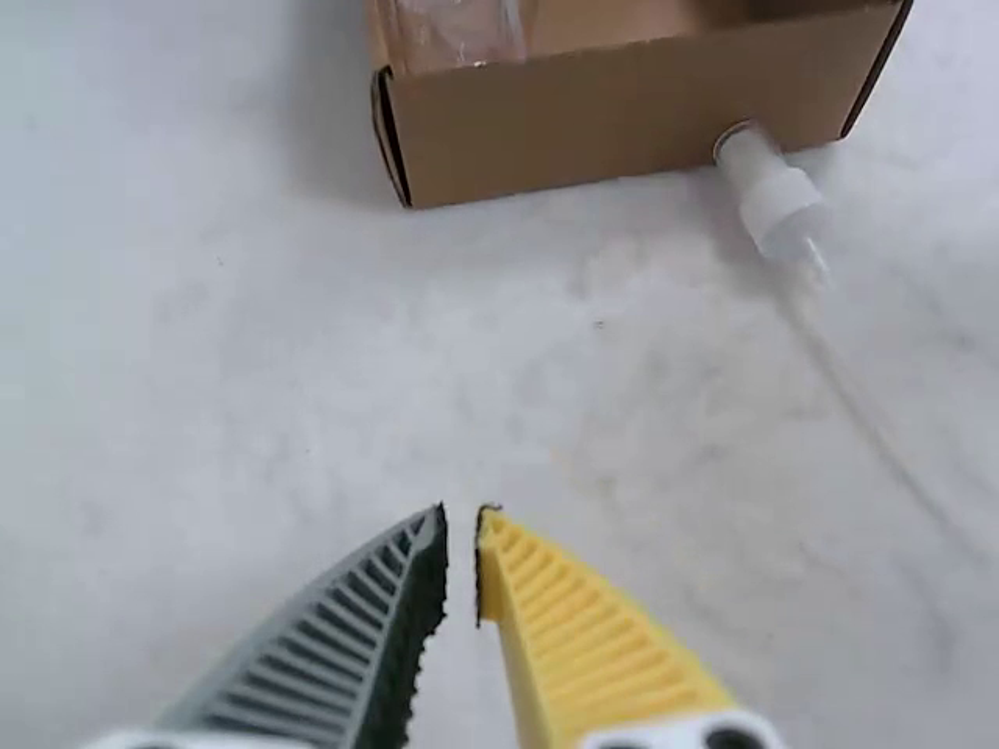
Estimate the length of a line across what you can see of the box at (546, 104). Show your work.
True size ~ 16.1 cm
Edges: (370, 104), (865, 104)
Size in pixels = 865 - 370 = 495 px
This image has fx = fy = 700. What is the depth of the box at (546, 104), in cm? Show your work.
Distance = focal length * true size / size in pixels = 700 * 16.1 / 495 = 22.8 cm
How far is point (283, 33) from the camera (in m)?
0.289
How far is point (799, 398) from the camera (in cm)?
19.7
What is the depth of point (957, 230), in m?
0.218
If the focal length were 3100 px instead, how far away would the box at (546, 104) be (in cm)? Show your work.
Distance = focal length * true size / size in pixels = 3100 * 16.1 / 495 = 100.8 cm
